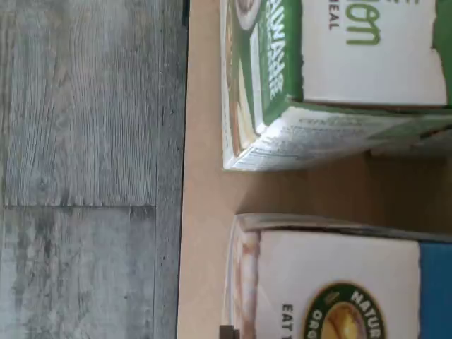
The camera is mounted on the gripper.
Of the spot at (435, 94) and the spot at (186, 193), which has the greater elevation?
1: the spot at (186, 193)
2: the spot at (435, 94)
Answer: 2: the spot at (435, 94)
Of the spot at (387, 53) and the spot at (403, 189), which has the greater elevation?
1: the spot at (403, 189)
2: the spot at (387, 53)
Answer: 2: the spot at (387, 53)
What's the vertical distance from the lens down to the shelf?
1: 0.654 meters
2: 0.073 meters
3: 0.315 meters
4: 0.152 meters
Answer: 3: 0.315 meters
